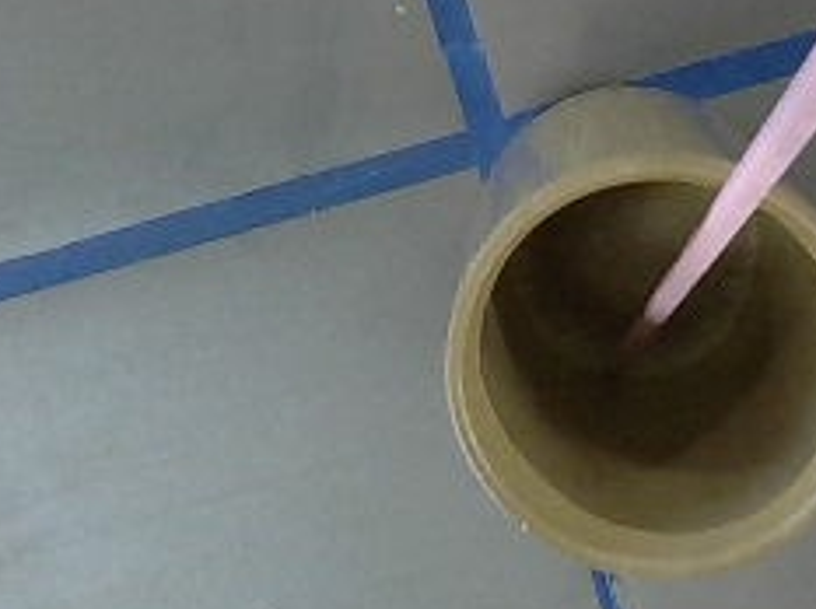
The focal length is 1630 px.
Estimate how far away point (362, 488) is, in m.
0.44
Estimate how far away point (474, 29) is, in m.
0.42
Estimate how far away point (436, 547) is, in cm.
44.4
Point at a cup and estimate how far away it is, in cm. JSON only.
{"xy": [688, 449], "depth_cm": 36.7}
